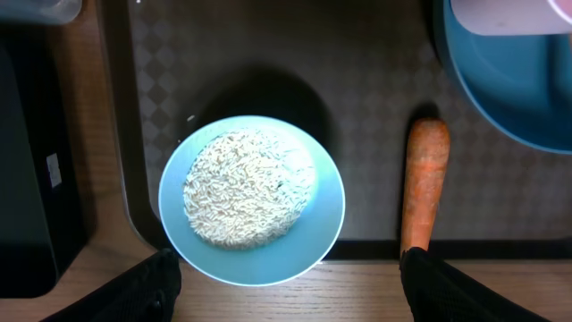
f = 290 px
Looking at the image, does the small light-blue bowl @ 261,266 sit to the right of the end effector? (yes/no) No.
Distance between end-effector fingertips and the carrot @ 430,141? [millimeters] 151 mm.
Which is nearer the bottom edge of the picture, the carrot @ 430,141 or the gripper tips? The gripper tips.
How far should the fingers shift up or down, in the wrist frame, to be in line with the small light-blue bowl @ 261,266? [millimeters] 91 mm down.
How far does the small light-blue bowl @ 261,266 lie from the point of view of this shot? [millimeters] 213 mm.
